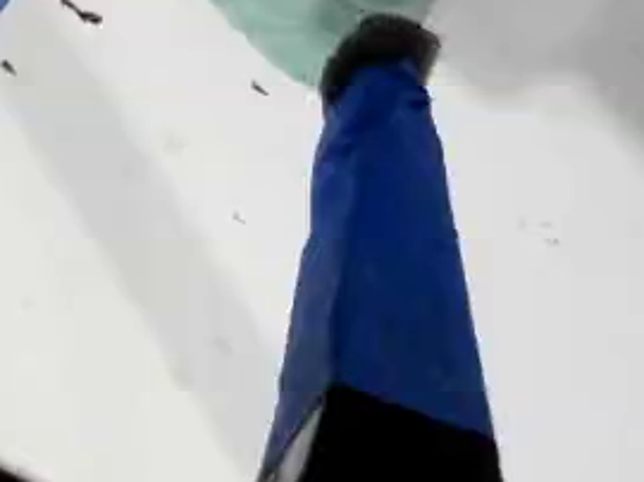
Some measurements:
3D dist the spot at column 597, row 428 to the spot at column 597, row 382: 1.2cm.
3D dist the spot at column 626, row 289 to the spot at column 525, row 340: 3.0cm.
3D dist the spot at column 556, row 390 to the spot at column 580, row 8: 8.8cm.
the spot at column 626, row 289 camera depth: 22.3cm.
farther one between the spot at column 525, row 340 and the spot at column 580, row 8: The spot at column 525, row 340.
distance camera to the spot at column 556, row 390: 24.8cm.
